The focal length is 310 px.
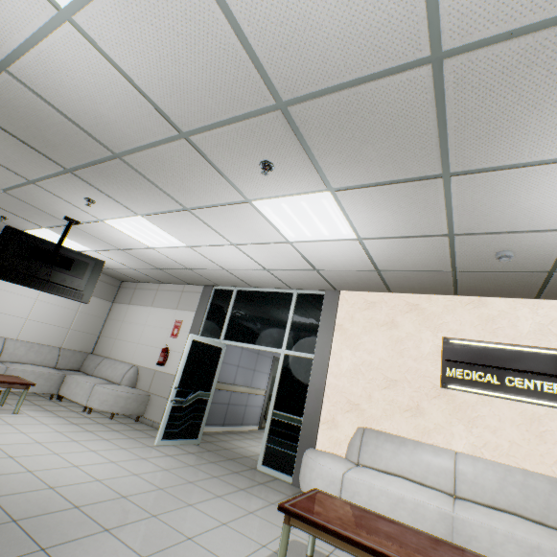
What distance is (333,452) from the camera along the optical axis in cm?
485

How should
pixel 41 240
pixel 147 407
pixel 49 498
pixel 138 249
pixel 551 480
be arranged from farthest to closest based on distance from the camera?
pixel 147 407 > pixel 138 249 > pixel 41 240 > pixel 551 480 > pixel 49 498

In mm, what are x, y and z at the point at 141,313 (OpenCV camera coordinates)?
(-3729, 955, 8565)

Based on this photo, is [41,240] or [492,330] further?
[41,240]

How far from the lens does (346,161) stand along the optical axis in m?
2.53

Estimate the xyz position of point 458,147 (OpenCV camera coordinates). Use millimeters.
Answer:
(1297, -946, 2132)

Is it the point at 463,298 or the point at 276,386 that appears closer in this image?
the point at 463,298

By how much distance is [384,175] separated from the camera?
102 inches

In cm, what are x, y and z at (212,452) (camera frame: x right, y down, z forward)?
(-122, 324, 587)

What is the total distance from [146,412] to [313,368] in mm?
4222

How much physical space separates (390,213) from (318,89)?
60.2 inches

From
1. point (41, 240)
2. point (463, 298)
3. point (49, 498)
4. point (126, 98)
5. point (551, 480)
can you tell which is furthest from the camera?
point (41, 240)

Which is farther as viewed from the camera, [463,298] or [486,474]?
[463,298]

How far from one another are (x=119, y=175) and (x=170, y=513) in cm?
369

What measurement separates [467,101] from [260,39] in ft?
4.26

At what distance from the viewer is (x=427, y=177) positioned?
2.51 meters

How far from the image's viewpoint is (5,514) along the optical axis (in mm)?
2682

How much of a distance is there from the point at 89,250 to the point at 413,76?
289 inches

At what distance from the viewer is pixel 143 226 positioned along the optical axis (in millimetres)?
4933

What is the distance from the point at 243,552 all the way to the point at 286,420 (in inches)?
106

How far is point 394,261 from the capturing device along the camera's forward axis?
409 cm

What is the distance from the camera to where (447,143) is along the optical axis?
84.3 inches

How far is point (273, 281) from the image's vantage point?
20.2 ft
